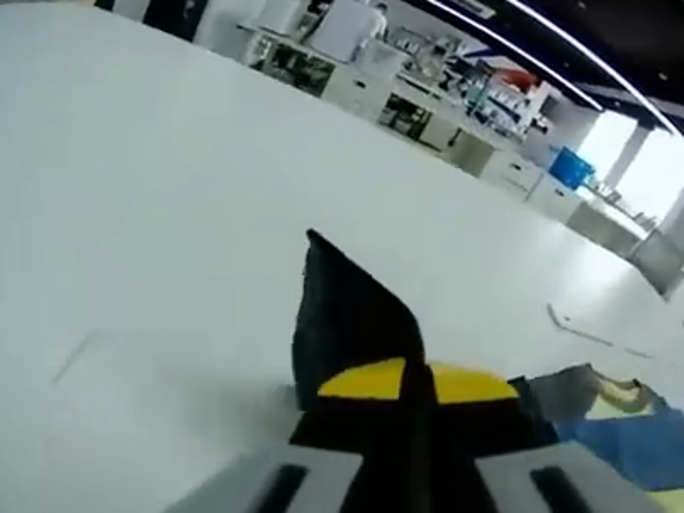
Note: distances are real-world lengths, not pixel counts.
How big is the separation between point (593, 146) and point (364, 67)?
215.40 inches

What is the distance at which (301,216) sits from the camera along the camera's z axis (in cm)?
40.0

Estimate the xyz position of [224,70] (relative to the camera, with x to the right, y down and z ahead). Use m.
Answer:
(-0.317, -0.447, 0.780)

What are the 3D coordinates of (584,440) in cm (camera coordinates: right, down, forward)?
(21.2, 18.5, 24.6)

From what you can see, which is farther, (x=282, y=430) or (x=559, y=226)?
(x=559, y=226)

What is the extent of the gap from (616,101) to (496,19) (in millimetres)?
2727

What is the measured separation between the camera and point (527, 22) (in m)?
4.52

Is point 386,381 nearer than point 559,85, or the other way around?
point 386,381

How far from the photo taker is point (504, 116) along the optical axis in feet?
16.61

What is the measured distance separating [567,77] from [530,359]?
22.175 feet

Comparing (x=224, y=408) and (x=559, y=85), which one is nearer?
(x=224, y=408)

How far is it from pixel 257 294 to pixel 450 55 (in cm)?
622.1

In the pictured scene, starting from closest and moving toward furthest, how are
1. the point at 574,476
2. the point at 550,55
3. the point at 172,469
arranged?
1. the point at 574,476
2. the point at 172,469
3. the point at 550,55

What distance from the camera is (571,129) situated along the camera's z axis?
208.35 inches

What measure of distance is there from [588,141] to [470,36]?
9.696 ft

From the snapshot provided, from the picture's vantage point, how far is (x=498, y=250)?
1.846ft

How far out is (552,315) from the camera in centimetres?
44.6

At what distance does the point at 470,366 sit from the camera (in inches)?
11.99

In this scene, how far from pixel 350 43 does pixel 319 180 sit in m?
1.90

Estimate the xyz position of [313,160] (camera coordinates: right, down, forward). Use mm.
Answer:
(-48, -148, 544)

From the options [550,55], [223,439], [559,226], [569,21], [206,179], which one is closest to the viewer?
[223,439]

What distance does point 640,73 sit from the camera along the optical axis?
10.583 ft

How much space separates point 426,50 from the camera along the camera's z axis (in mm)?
5160
